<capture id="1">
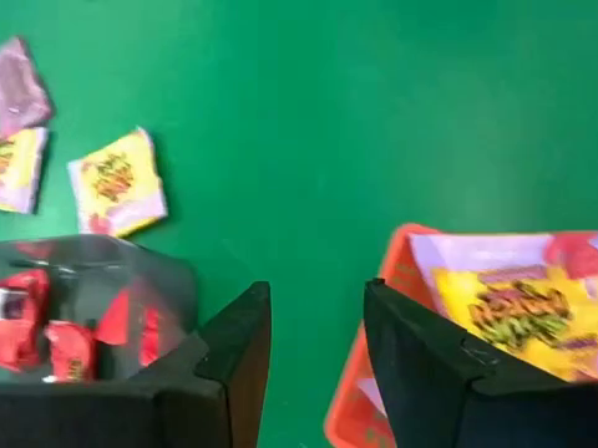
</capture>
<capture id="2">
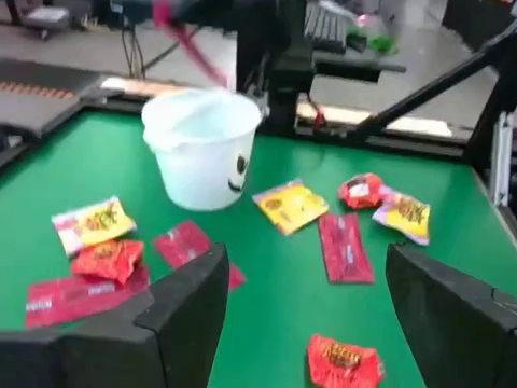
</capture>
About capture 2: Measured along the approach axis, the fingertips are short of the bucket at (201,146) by 0.285 m.
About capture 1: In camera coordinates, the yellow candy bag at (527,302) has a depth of 0.171 m.
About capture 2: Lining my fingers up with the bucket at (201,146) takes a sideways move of 0.095 m to the left.
